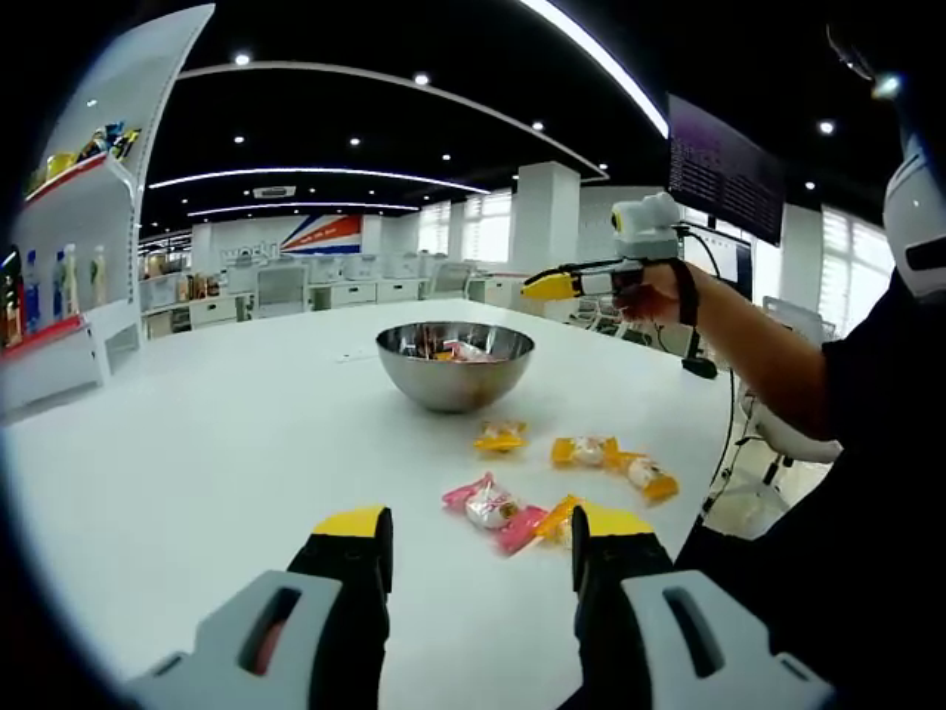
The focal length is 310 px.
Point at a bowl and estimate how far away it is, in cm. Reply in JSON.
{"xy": [441, 385], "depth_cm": 31.8}
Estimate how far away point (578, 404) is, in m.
0.434
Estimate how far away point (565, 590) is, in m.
0.157
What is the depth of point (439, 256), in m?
2.846
